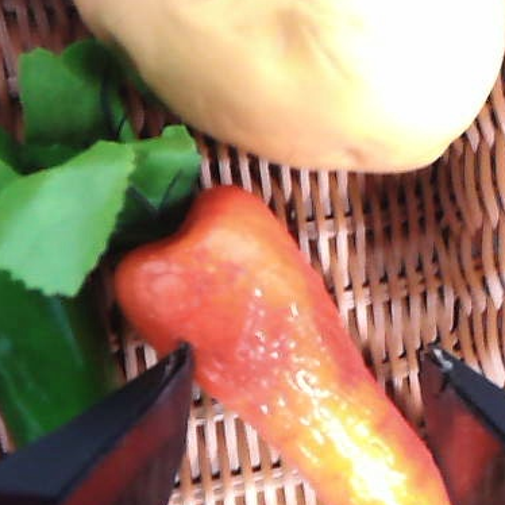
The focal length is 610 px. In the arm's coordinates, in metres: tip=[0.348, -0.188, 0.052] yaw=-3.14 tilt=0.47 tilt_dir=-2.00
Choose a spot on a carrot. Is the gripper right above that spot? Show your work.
Carrot: pixel (286, 365)
Going straight down, the gripper lands at: (282, 350)
Error right in the image ≈ -0.006 m
Error up in the image ≈ 0.001 m
Image right, in the arm's axes = (cos(yaw), sin(yaw)) = (cos(-3.14), sin(-3.14)) = (-1.000, -0.002)
Image up, in the arm's axes = (-sin(yaw), cos(yaw)) = (0.002, -1.000)
Move = error right * image right + error up * image up = -0.006 * (-1.000, -0.002) + 0.001 * (0.002, -1.000) = (0.006, -0.001) m
New position = tip + move = (0.348, -0.188) + (0.006, -0.001) = (0.354, -0.189) m
Length of the move = sqrt(0.006^2 + (-0.001)^2) = 0.006 m
Lined up (within 0.02 m)? 0.006 < 0.02, so yes
